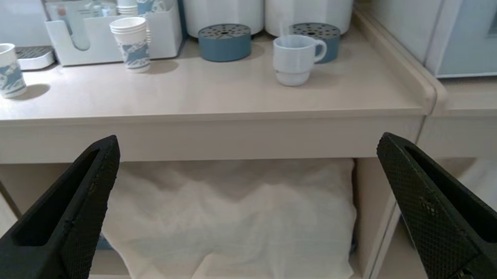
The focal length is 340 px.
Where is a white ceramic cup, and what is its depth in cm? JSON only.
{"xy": [295, 58], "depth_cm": 58.4}
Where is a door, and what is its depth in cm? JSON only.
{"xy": [488, 33], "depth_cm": 53.4}
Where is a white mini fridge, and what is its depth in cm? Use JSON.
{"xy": [412, 17], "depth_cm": 63.8}
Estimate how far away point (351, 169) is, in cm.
86.4
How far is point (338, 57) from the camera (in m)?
0.712
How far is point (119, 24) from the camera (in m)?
0.694
